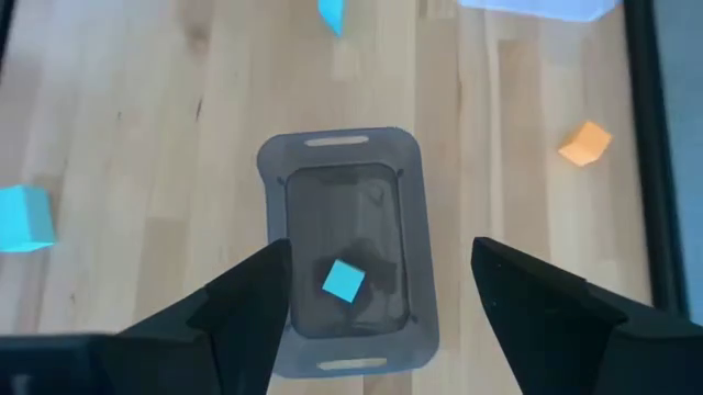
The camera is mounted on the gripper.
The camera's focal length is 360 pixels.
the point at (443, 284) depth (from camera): 365 millimeters
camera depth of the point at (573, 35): 407 millimeters
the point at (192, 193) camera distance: 385 millimeters
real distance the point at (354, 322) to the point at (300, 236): 103 millimeters
